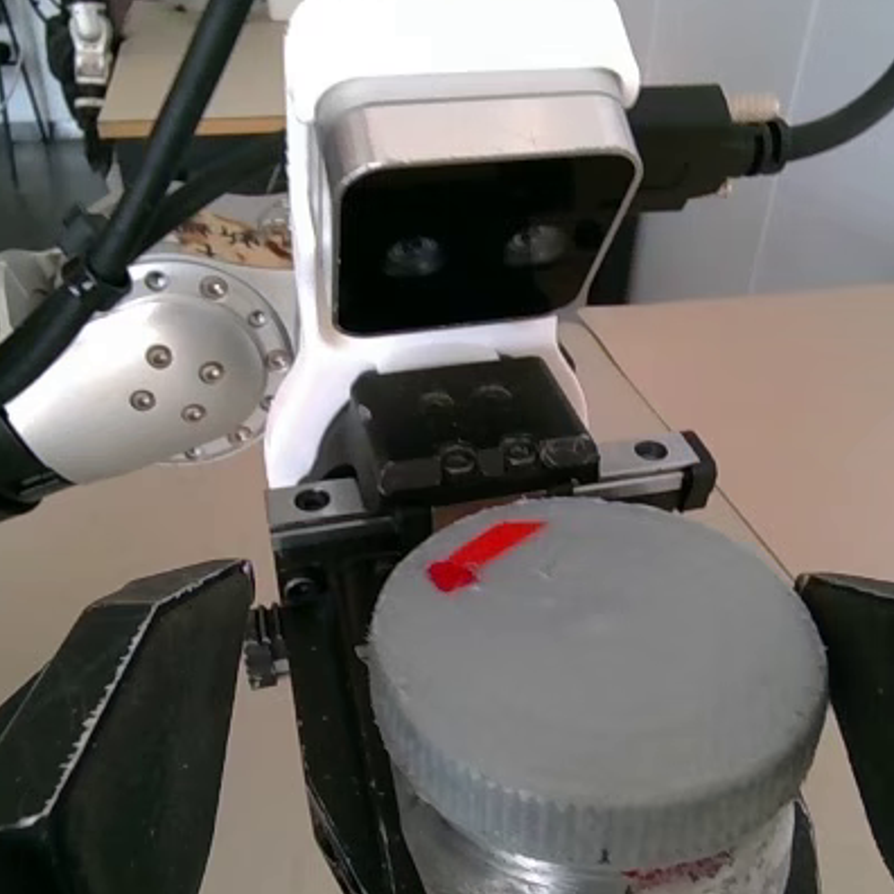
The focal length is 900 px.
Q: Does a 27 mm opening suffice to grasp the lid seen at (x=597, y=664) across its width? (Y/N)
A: N.
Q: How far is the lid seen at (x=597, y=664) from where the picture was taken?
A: 0.089 m.
